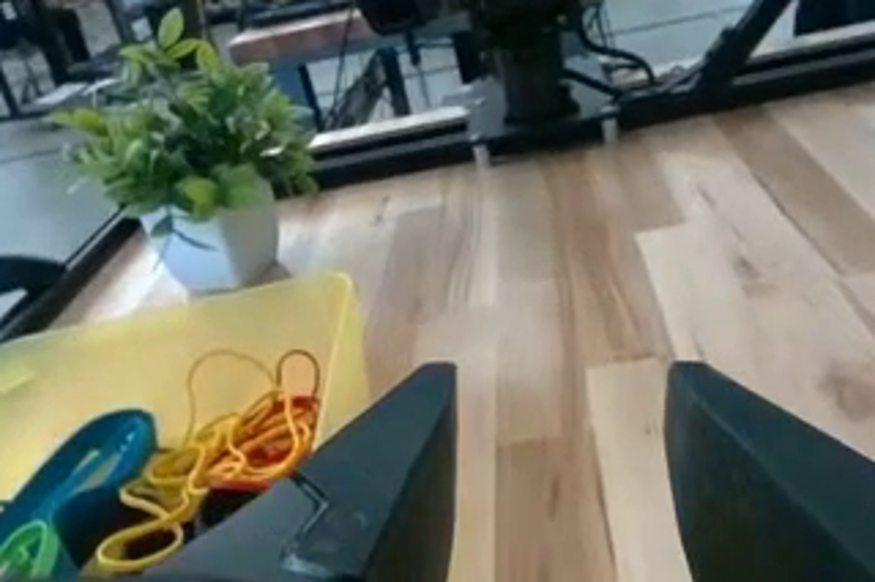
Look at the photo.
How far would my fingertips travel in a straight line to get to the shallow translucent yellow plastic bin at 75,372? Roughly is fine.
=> 40 cm
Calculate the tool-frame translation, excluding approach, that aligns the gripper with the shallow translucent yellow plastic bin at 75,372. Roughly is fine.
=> 22 cm to the left / 15 cm down
